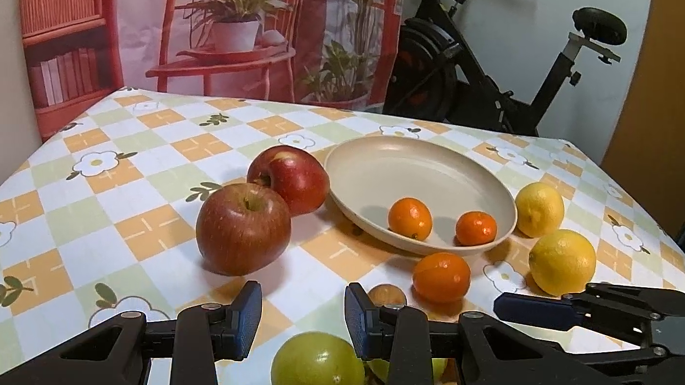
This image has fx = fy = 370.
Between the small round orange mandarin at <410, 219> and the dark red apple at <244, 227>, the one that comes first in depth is the dark red apple.
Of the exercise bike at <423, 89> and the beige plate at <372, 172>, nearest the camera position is the beige plate.
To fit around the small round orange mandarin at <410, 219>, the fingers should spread 37 millimetres.
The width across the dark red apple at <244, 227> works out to 64 millimetres.
